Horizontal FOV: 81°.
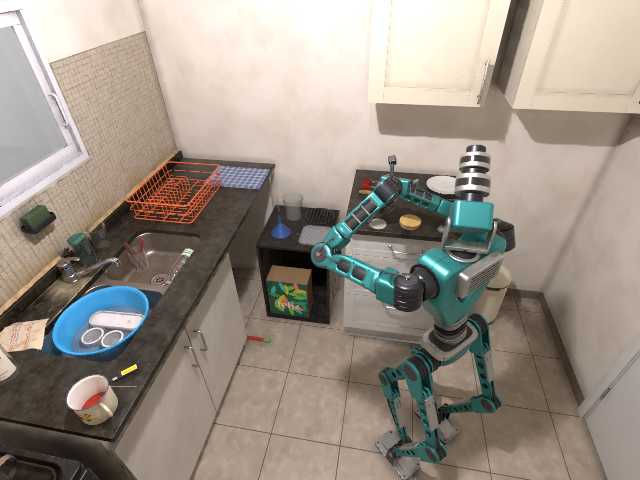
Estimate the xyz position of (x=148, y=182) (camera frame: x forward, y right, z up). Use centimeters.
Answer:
(207.6, -94.8, 31.8)

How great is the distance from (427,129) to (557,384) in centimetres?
159.3

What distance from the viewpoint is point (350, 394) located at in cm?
207.7

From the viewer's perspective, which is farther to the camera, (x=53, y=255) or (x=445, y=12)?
(x=53, y=255)

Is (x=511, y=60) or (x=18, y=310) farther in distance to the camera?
(x=511, y=60)

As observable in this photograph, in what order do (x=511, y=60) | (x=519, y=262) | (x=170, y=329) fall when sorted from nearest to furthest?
(x=170, y=329) → (x=511, y=60) → (x=519, y=262)

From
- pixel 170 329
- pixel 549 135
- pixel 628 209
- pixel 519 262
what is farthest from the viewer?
pixel 519 262

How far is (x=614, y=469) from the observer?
66.12 inches

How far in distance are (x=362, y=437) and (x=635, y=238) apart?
5.195ft

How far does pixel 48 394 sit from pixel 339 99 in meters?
1.765

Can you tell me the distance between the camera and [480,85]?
1.548 metres

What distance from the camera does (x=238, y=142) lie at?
2.277 m

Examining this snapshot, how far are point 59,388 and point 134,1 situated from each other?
1800 mm

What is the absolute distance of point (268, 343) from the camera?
235.3cm

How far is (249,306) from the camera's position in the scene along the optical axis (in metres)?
2.598

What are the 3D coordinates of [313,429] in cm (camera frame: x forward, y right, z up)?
(193.0, -3.3, -97.4)

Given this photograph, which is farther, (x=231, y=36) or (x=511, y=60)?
(x=231, y=36)

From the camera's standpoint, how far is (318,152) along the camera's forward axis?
7.294 ft

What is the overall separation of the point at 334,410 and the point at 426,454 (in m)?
0.656

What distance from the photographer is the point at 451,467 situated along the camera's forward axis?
1.779 m

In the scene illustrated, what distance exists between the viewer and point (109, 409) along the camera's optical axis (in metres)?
1.023

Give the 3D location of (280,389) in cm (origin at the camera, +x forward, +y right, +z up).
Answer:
(210.8, -22.2, -83.9)

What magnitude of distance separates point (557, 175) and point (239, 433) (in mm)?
2178
